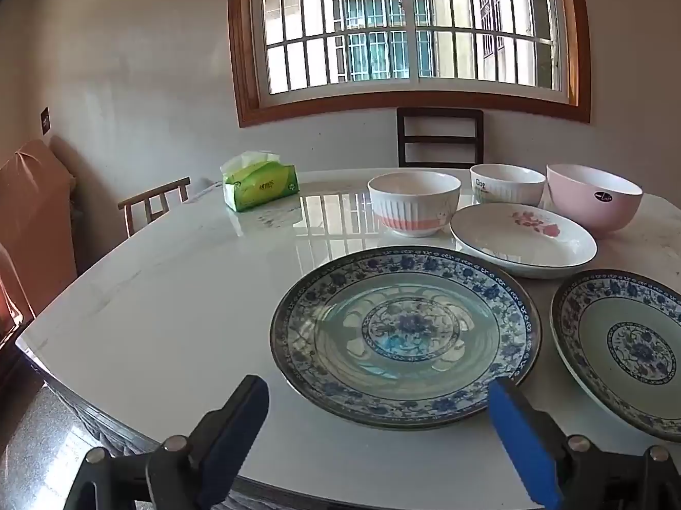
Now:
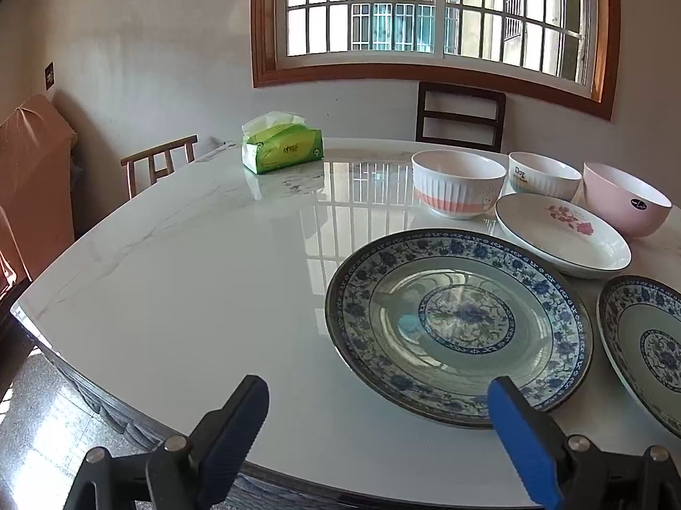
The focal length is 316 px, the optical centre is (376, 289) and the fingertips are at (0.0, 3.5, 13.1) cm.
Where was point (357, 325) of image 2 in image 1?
[301, 341]
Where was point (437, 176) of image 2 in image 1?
[393, 198]
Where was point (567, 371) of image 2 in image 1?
[508, 372]
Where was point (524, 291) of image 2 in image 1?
[474, 298]
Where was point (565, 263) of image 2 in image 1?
[520, 266]
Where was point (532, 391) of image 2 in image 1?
[467, 394]
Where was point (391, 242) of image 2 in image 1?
[341, 264]
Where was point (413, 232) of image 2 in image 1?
[364, 253]
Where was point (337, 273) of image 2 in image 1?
[286, 295]
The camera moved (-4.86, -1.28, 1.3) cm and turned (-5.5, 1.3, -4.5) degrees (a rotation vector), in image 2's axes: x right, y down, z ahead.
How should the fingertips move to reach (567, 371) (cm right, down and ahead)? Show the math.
Match in image 1: (508, 372)
Lens distortion: too large to triangulate
Depth by eye ≈ 17.1 cm
Right of the camera ≈ 12.3 cm
Down from the camera ≈ 5.2 cm
Offset = (right, down, depth) - fingertips = (12.3, 5.2, 17.1) - (0.0, 3.5, 13.1) = (12.3, 1.7, 4.0) cm
Would closing now pinch that exact spot? no
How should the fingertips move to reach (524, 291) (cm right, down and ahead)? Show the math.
Match in image 1: (474, 298)
Lens distortion: too large to triangulate
Depth by eye ≈ 24.5 cm
Right of the camera ≈ 12.5 cm
Down from the camera ≈ 0.1 cm
Offset = (right, down, depth) - fingertips = (12.5, 0.1, 24.5) - (0.0, 3.5, 13.1) = (12.5, -3.4, 11.4) cm
Would closing now pinch that exact spot? no
